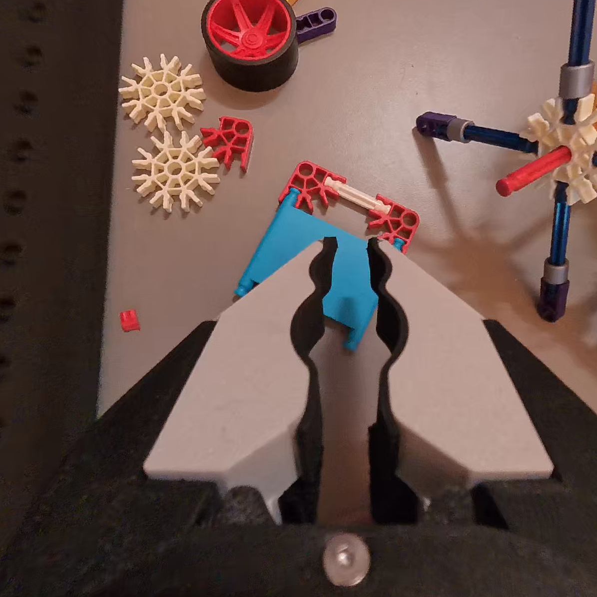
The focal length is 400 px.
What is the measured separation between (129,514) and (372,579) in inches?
1.40

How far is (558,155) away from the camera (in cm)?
12.3

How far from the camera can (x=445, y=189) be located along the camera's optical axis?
0.187 meters

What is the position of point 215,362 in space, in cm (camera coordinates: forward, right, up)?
(8.6, -1.6, -1.3)

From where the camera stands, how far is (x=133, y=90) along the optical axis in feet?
0.646

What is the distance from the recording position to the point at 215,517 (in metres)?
0.065

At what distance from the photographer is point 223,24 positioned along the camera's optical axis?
0.196m

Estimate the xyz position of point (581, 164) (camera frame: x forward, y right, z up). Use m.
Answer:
(0.122, 0.097, 0.045)

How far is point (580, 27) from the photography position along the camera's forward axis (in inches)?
4.09

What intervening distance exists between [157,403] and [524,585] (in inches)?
2.49

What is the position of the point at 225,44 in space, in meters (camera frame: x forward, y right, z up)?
(0.199, -0.034, 0.125)

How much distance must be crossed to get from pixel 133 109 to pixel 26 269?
0.086 metres

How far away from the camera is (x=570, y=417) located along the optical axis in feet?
0.219

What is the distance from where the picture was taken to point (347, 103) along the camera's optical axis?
0.196 m

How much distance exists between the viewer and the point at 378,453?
0.173 m
